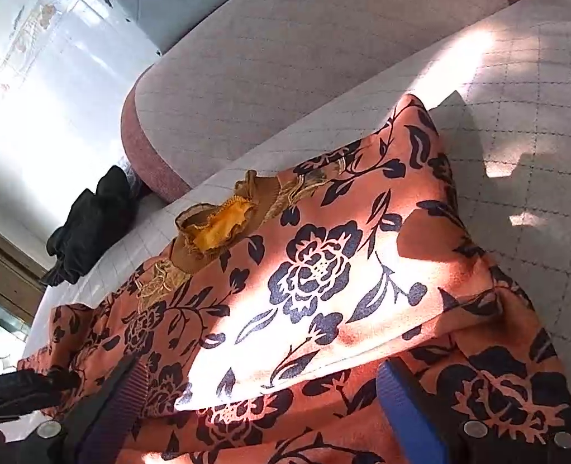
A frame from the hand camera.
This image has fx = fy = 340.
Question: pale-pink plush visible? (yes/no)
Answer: no

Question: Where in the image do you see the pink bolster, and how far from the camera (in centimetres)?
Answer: column 252, row 93, 48.9 centimetres

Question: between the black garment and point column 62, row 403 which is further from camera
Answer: the black garment

